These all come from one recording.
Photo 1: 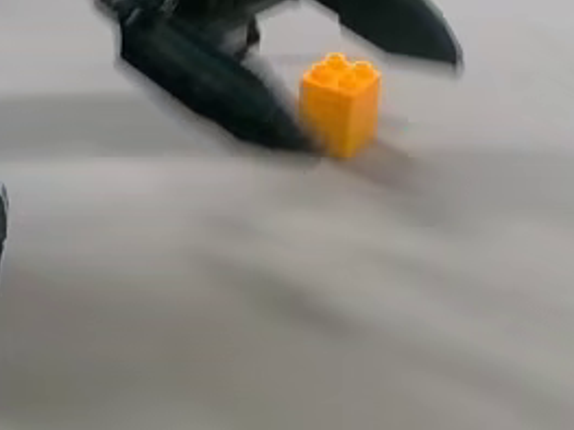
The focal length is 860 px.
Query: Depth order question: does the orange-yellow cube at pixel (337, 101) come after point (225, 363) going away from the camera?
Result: Yep
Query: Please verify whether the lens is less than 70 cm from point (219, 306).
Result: Yep
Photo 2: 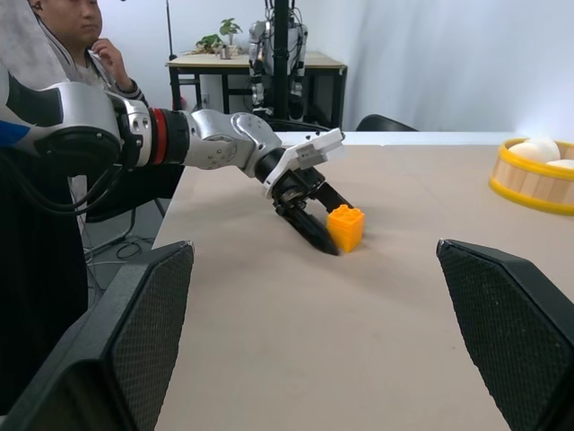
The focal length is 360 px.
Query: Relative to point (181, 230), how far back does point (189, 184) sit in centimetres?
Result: 11.5
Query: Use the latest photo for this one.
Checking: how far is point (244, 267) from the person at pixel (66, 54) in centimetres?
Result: 100.3
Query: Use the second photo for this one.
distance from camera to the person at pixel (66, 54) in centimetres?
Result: 99.8
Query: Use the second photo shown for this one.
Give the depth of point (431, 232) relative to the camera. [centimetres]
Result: 42.6
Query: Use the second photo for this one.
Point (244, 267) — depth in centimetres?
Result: 35.3
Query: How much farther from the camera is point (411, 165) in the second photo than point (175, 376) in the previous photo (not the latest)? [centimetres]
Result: 32.8
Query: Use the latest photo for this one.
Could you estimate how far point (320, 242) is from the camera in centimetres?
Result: 38.0
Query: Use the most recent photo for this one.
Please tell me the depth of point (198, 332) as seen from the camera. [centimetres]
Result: 27.8
